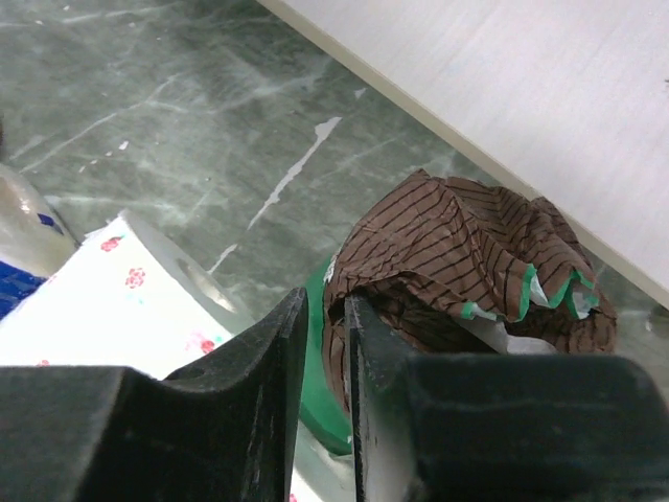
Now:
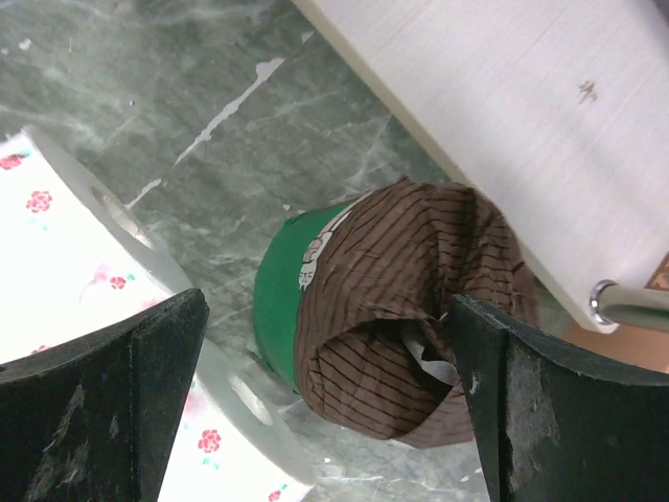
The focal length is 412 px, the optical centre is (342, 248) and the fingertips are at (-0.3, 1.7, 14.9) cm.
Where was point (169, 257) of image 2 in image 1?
[249, 318]
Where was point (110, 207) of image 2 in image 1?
[194, 276]
